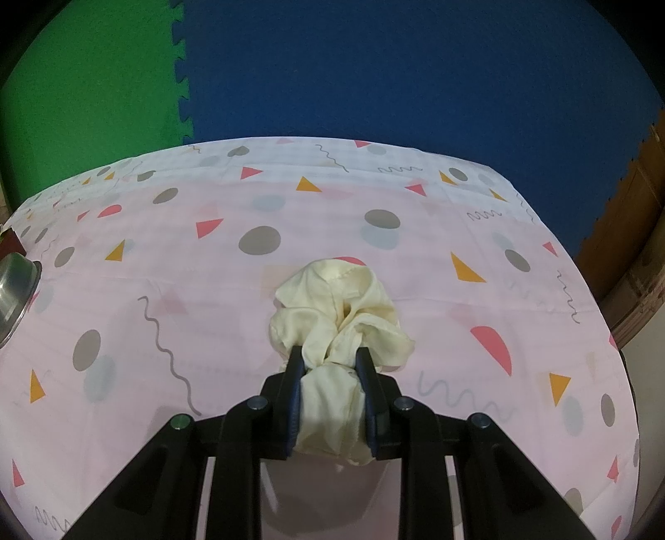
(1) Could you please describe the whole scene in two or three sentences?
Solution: A black two-fingered gripper is at a bunched-up piece of cream fabric over a pale pink surface patterned with triangles, ovals and squiggles. Behind the surface are green and blue mats with interlocking edges. Part of a shiny metal object is visible at the left edge.
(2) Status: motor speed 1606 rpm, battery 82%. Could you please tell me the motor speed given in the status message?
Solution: 1606 rpm
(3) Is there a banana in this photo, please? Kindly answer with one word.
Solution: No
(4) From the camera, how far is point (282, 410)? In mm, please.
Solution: 75 millimetres.
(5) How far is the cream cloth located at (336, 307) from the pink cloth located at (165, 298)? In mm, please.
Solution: 112 millimetres.
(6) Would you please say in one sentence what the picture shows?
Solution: The picture shows a black gripper with its fingers around a crumpled cream fabric item on a pale, patterned covering.
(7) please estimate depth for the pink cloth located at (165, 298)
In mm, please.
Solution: 144 millimetres.
